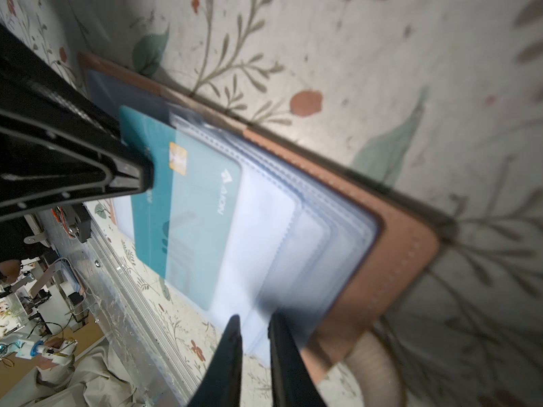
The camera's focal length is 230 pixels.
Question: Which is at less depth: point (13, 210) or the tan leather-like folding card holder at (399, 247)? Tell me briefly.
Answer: The tan leather-like folding card holder at (399, 247) is in front.

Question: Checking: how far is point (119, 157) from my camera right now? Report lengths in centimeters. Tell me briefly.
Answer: Estimated at 8.3 centimetres.

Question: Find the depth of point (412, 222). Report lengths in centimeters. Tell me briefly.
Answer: Point (412, 222) sits about 5.4 centimetres away.

